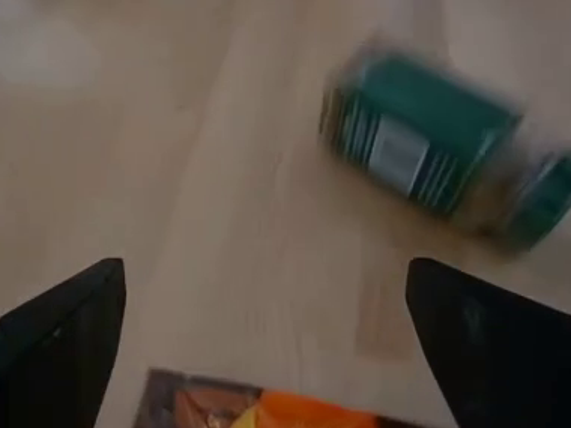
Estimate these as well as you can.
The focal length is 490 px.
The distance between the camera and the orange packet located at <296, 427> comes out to 16 centimeters.
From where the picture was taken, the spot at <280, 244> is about 21 centimeters away.
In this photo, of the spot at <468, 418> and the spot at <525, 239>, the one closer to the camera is the spot at <468, 418>.
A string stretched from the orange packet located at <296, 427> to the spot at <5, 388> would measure 12 centimeters.
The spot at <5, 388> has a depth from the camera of 6 centimeters.
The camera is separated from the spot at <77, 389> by 8 centimeters.
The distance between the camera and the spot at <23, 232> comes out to 21 centimeters.
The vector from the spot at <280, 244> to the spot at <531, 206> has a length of 10 centimeters.
